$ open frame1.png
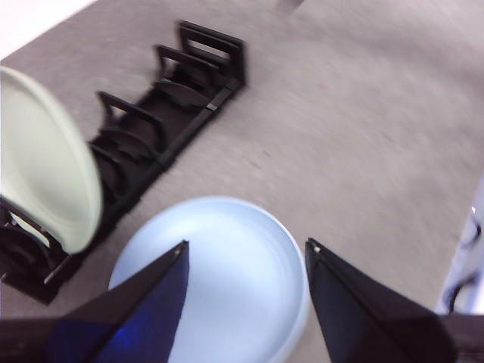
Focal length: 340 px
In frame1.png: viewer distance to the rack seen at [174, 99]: 516 mm
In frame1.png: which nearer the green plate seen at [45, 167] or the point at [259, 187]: the green plate seen at [45, 167]
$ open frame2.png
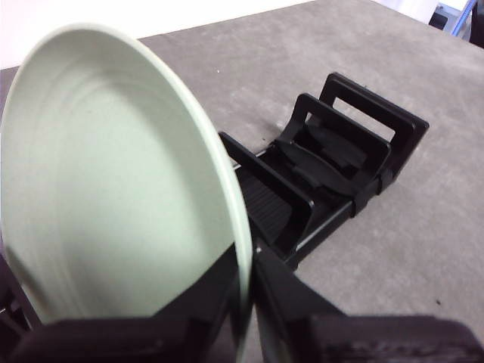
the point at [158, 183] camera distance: 159 mm
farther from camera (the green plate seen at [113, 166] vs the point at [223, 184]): the green plate seen at [113, 166]
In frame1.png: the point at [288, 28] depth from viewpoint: 623 mm
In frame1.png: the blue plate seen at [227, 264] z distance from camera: 381 mm
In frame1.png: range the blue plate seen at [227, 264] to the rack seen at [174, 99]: 270 mm
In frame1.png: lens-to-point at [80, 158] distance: 307 mm
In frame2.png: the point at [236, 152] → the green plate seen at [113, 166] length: 127 mm
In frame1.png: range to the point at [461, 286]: 357 mm
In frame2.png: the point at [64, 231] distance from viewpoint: 198 mm
